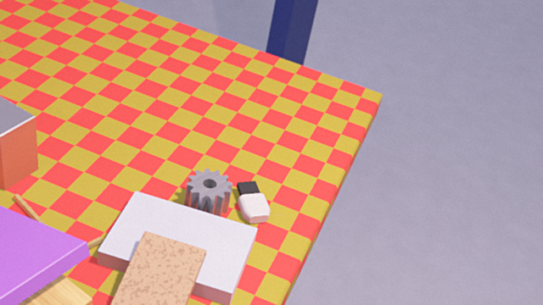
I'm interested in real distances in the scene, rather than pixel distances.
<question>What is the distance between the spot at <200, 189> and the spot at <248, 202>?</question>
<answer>41 mm.</answer>
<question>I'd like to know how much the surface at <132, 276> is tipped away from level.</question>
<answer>16°.</answer>
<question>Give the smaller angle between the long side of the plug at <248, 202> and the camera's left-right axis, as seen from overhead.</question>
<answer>73°.</answer>
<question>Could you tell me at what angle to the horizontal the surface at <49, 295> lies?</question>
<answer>0°.</answer>
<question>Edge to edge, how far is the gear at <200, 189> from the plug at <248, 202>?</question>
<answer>7 mm.</answer>
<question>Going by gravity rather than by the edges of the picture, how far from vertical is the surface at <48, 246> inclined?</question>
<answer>70°.</answer>
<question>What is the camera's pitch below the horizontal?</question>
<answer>39°.</answer>
